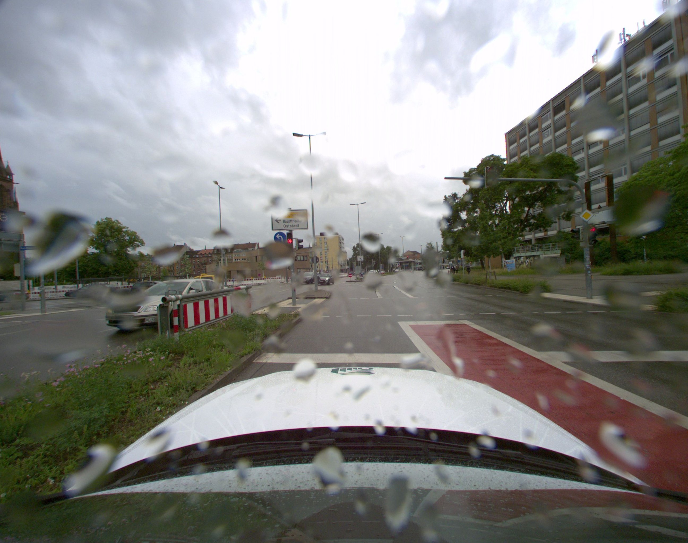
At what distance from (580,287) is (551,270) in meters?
16.3

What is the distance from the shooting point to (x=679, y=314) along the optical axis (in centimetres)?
741

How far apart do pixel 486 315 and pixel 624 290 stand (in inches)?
365

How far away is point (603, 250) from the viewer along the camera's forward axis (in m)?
33.2

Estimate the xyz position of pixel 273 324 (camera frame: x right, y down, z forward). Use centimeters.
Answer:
(-193, 138, 664)

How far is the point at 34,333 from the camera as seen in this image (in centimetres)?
754

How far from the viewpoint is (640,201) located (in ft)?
43.3

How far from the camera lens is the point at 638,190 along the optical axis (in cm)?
1232

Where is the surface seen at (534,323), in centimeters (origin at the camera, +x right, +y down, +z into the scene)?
(500, 142, 692)

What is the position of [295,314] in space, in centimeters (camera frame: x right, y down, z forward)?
(-183, 150, 876)

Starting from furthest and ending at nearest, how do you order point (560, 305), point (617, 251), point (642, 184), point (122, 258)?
point (122, 258) > point (617, 251) > point (642, 184) > point (560, 305)

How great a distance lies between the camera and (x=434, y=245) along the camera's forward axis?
167 ft

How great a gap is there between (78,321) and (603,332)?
16.2 metres

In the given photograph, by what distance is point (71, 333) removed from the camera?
23.9ft

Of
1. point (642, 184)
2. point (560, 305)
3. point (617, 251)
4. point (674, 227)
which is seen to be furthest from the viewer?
point (617, 251)

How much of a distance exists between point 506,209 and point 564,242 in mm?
10881

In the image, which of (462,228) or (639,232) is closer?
(639,232)

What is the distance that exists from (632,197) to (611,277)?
10073 millimetres

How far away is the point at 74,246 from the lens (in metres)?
70.4

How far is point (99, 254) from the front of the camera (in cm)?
7018

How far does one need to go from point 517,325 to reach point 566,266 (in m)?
31.4

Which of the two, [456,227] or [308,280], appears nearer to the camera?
[308,280]

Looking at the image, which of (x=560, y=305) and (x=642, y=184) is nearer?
(x=560, y=305)
